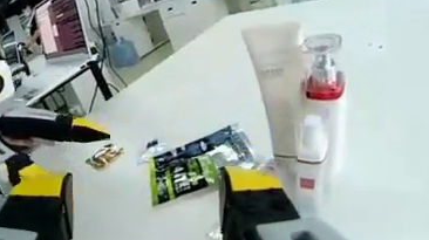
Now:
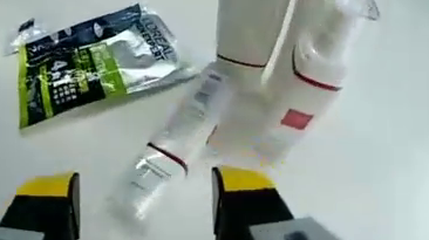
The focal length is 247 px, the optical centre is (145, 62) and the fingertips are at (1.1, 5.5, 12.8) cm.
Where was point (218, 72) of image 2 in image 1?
[273, 164]
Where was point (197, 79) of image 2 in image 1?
[260, 170]
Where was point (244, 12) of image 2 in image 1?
[280, 129]
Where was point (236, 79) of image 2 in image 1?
[285, 167]
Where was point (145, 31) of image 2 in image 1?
[234, 143]
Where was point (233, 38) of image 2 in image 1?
[280, 144]
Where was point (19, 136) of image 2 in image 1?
[152, 211]
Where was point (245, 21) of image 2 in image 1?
[283, 134]
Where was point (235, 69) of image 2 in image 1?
[284, 161]
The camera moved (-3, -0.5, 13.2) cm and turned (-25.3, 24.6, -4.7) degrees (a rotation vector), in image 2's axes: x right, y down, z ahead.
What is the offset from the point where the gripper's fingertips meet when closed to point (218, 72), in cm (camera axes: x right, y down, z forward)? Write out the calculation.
Match in image 1: (273, 164)
Lens distortion: too large to triangulate
Depth ≈ 16.7 cm
Right of the camera ≈ 5.1 cm
Down from the camera ≈ 0.7 cm
Offset = (right, down, depth) - fingertips = (5.1, 0.7, 16.7) - (1.1, 5.5, 12.8) = (4.0, -4.8, 3.9) cm
If I closed now, would that point be between the fingertips? no
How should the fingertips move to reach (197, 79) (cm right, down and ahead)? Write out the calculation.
Match in image 1: (260, 170)
Lens distortion: too large to triangulate
Depth ≈ 16.8 cm
Right of the camera = (x - centre x) * depth / focal length = (197 - 145) * 16.8 / 247 = 3.5 cm
Down from the camera = (y - centre y) * depth / focal length = (79 - 62) * 16.8 / 247 = 1.2 cm
Offset = (right, down, depth) - fingertips = (3.5, 1.2, 16.8) - (1.1, 5.5, 12.8) = (2.4, -4.3, 4.0) cm
If I closed now, would that point be between the fingertips? no
